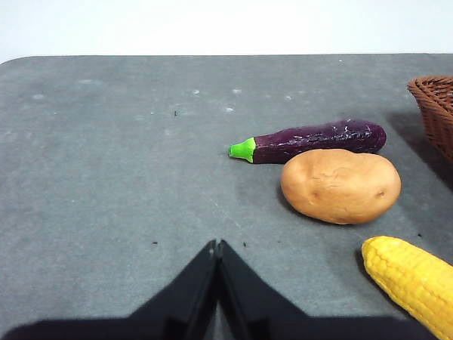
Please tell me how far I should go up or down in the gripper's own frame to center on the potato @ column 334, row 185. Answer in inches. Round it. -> 1 inch down.
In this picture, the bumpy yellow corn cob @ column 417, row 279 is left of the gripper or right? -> Right.
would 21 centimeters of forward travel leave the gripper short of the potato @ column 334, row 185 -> No.
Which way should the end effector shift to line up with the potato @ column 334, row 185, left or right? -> Right.
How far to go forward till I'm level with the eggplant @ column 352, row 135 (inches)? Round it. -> 9 inches.
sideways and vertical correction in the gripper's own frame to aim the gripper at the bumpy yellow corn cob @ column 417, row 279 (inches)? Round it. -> 5 inches right / 2 inches down.
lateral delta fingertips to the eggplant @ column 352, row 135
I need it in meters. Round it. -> 0.14 meters right.
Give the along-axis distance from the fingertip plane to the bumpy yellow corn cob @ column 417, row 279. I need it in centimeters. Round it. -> 6 centimeters.
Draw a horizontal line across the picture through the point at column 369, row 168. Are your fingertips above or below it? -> The fingertips appear below the point at column 369, row 168 in the picture.
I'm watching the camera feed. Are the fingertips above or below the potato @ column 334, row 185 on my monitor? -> In the photo, the fingertips are below the potato @ column 334, row 185.
